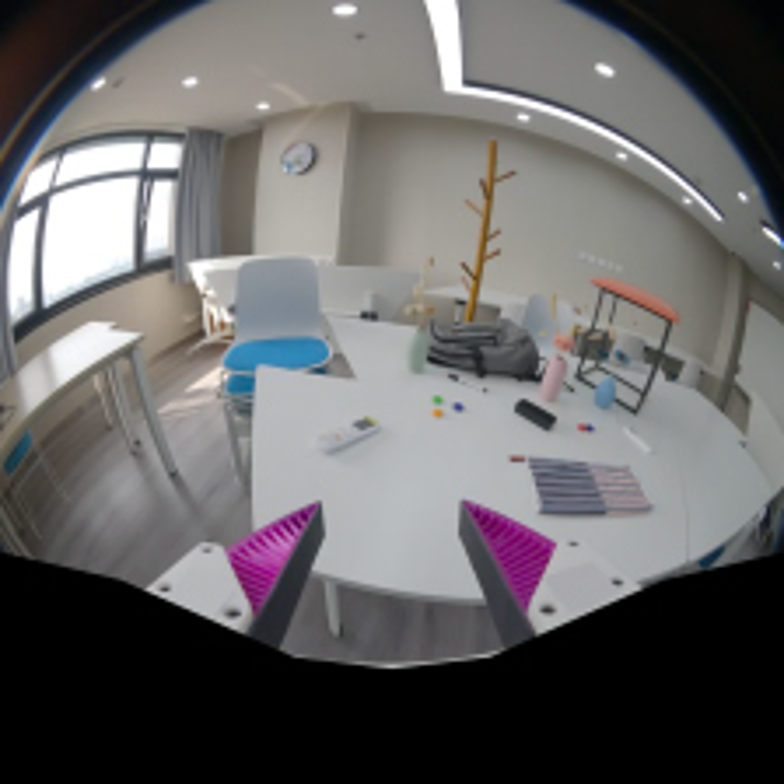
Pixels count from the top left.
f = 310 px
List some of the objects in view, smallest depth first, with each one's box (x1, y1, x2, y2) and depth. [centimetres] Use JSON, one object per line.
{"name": "striped cloth", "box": [528, 458, 651, 514], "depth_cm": 58.1}
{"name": "white remote control", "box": [315, 416, 382, 452], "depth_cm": 70.1}
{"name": "black case", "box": [514, 399, 556, 430], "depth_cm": 84.3}
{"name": "white chair", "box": [556, 298, 581, 336], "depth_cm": 89.0}
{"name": "pink bottle", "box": [539, 354, 567, 402], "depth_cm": 92.5}
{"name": "blue egg-shaped object", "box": [595, 374, 616, 410], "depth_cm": 93.2}
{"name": "green bottle", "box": [410, 326, 430, 374], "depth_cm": 98.4}
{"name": "gray backpack", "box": [427, 318, 539, 382], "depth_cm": 106.0}
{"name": "wooden coat rack", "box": [462, 140, 514, 322], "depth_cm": 120.6}
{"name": "black metal stand", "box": [574, 287, 672, 413], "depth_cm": 121.6}
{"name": "white chair", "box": [220, 259, 332, 490], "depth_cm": 134.6}
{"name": "white chair", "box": [522, 294, 556, 346], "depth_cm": 185.9}
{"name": "wall clock", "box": [280, 144, 315, 175], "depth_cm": 211.7}
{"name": "white chair", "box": [500, 301, 525, 326], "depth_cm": 219.6}

